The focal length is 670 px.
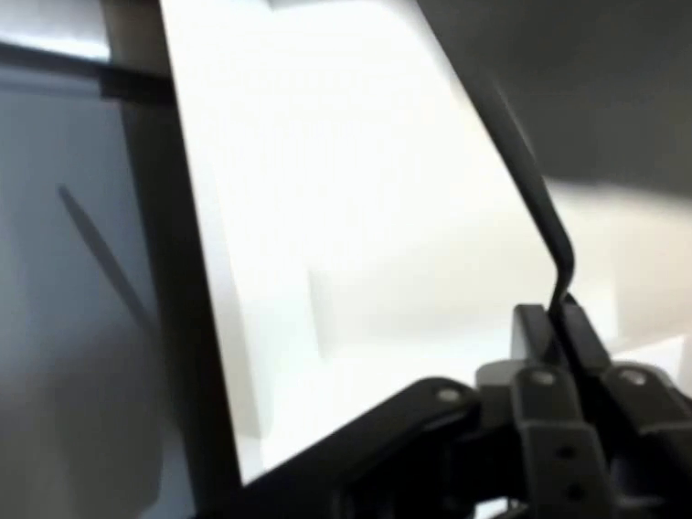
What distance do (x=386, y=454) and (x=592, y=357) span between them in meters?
0.056

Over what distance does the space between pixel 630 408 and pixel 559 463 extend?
0.096 ft

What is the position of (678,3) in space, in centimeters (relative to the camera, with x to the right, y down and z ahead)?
(13.9, -10.7, 26.9)

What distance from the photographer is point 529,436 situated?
0.098m

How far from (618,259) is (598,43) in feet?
0.312

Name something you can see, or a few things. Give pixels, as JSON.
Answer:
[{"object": "slim black utensil", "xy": [520, 158]}]

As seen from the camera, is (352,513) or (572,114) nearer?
(352,513)

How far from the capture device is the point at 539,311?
0.510 ft

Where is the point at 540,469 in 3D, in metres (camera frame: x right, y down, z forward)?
(0.027, 0.029, 0.090)

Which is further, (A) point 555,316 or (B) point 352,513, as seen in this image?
(A) point 555,316

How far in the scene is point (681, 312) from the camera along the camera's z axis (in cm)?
28.9

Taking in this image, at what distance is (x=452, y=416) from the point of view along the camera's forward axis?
0.114 metres

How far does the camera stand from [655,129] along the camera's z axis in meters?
0.280

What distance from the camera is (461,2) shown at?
29.5 centimetres

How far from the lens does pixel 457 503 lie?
0.121m

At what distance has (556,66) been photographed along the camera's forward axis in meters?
0.289
